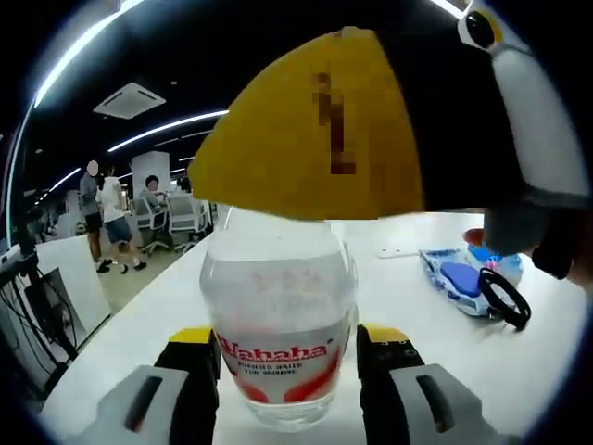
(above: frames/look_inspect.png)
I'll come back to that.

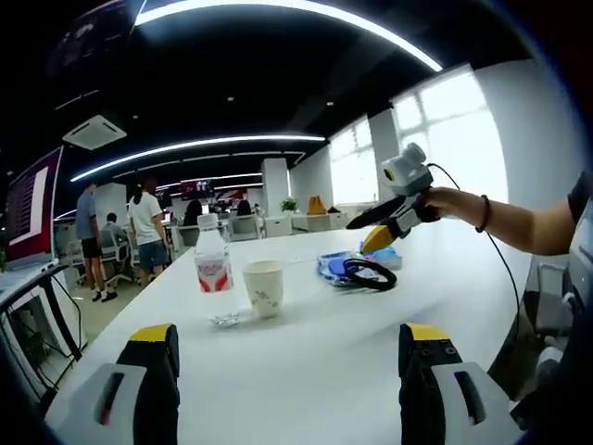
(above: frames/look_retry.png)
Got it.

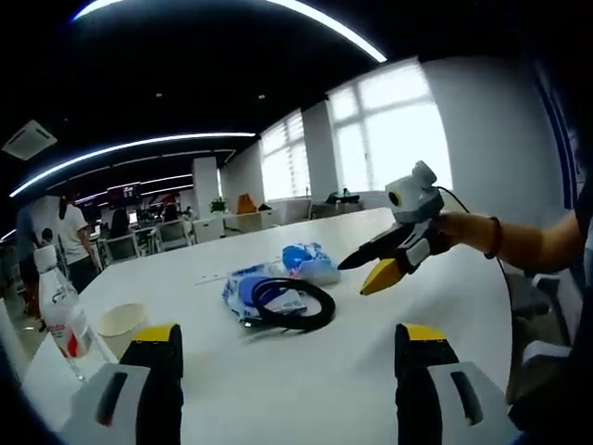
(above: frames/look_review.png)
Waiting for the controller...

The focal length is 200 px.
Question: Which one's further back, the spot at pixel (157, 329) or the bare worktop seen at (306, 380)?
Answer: the bare worktop seen at (306, 380)

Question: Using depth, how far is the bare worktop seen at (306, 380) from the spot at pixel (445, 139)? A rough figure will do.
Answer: approximately 2362 mm

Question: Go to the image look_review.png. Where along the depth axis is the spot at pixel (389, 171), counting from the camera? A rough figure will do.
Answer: approximately 2145 mm

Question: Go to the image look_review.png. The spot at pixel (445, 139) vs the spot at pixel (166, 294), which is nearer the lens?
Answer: the spot at pixel (166, 294)

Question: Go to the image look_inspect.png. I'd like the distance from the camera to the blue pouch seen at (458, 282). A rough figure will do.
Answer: approximately 208 mm

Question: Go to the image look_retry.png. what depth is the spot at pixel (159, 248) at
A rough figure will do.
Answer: approximately 1895 mm

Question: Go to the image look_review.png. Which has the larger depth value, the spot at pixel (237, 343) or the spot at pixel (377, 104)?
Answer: the spot at pixel (377, 104)

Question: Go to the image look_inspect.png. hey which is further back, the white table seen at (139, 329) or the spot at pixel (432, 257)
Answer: the spot at pixel (432, 257)

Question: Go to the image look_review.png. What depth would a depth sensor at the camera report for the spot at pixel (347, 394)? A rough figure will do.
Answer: approximately 137 mm

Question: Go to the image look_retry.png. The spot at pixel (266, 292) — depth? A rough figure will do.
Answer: approximately 302 mm

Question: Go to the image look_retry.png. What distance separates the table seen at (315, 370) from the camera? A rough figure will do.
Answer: approximately 185 mm

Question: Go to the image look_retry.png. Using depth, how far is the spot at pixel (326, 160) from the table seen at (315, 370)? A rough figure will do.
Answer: approximately 5195 mm

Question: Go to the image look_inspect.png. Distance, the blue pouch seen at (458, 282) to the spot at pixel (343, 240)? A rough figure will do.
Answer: approximately 317 mm

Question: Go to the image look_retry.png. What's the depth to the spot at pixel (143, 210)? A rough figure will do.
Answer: approximately 1709 mm

